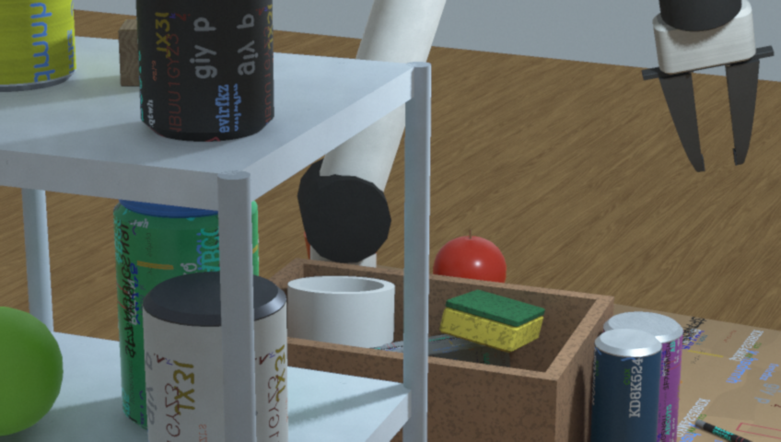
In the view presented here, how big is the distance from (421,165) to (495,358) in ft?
1.594

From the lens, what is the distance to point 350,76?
946 mm

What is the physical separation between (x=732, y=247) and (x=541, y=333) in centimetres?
279.5

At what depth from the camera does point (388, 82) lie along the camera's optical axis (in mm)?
933

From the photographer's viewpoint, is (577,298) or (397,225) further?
(397,225)

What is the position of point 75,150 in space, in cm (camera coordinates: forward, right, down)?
(79.4, -14.8, -3.3)

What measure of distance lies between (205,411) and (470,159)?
4128 millimetres

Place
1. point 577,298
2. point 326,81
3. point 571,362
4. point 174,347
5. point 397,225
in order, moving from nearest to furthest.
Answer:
point 174,347 → point 326,81 → point 571,362 → point 577,298 → point 397,225

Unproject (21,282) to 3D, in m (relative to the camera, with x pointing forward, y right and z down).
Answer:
(3.926, -0.856, 0.142)

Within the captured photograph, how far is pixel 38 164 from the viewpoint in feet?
2.590

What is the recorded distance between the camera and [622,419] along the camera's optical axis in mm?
1337

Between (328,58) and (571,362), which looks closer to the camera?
(328,58)

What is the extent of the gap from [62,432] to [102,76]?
0.674 feet

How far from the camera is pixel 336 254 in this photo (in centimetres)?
158.6

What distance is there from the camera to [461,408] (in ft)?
4.355

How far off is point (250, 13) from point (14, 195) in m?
3.915

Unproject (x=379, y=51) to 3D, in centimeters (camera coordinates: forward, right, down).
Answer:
(155.1, -1.0, -15.6)

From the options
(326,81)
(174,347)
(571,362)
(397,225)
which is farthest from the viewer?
(397,225)

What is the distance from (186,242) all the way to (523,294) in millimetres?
610

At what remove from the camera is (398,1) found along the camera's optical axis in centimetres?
153.8

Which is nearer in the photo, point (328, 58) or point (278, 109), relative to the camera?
point (278, 109)

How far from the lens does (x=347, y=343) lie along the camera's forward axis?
1.447 m

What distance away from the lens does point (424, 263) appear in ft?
3.309
